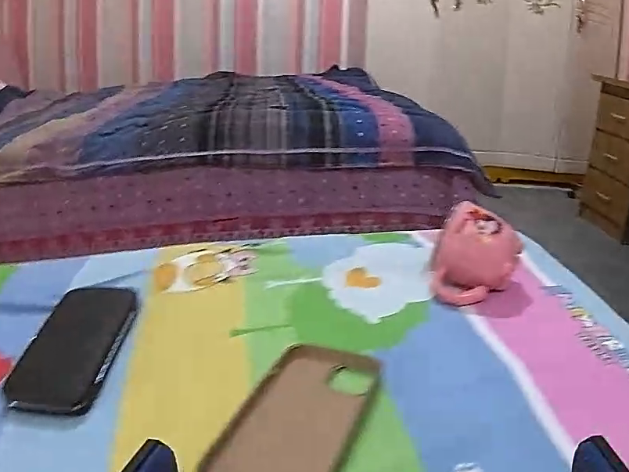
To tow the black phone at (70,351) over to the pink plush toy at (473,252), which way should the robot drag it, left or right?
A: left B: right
B: right
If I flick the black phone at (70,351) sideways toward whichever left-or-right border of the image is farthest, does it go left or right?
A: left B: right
B: right
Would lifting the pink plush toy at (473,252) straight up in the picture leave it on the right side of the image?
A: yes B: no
A: yes
